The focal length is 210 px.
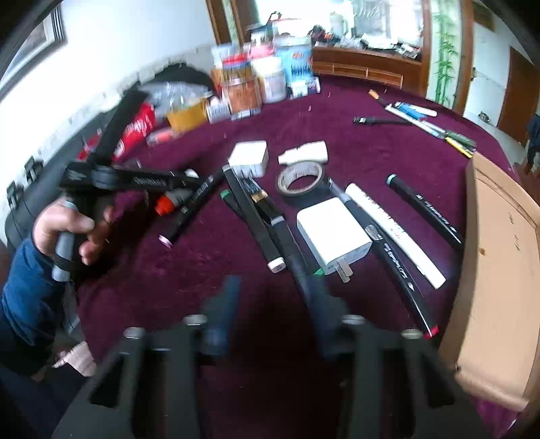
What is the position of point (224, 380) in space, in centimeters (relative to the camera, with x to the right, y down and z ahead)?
(-3.6, 11.9, 12.8)

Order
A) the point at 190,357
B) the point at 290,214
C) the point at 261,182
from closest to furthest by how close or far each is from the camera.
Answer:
the point at 190,357 → the point at 290,214 → the point at 261,182

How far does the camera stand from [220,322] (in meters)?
0.08

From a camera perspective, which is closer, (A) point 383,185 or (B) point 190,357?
(B) point 190,357

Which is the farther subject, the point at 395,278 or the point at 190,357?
the point at 395,278

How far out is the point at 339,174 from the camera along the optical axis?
24.3cm

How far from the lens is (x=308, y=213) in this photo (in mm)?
178

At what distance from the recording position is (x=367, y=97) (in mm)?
414

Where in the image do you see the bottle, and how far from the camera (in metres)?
(171, 203), 0.234 metres

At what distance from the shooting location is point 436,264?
15.3cm

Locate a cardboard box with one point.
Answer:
(500, 257)

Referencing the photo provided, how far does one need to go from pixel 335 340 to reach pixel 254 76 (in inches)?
18.52

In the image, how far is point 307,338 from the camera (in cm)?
14.2

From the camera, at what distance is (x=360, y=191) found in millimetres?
203

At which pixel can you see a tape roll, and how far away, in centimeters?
(301, 179), 24.0 centimeters

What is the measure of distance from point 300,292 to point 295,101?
0.43 meters

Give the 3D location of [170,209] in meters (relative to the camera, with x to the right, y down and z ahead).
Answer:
(-0.125, -0.024, 0.236)

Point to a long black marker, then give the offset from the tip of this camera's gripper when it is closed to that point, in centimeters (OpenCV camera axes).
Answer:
[291, 250], offset (1.5, -1.8, 4.0)

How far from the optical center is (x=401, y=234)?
167mm

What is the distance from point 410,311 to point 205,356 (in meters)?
0.16

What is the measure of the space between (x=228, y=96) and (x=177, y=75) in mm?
1134
